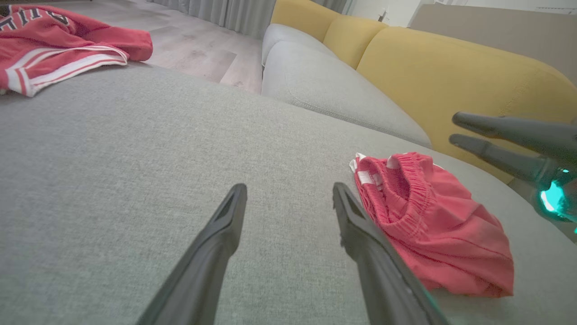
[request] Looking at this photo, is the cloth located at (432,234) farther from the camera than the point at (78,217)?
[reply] yep
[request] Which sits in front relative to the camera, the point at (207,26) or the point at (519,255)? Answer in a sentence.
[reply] In the comparison between the point at (207,26) and the point at (519,255), the closer to the camera is the point at (519,255).
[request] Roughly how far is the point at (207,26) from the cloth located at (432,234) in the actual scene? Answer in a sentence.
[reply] The point at (207,26) and the cloth located at (432,234) are 3423 mm apart.
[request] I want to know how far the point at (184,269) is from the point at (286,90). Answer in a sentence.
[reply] The Euclidean distance from the point at (184,269) to the point at (286,90) measures 665 mm.
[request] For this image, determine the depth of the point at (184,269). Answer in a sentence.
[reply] From where the picture was taken, the point at (184,269) is about 61 mm away.
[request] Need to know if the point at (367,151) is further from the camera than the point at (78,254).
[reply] yep
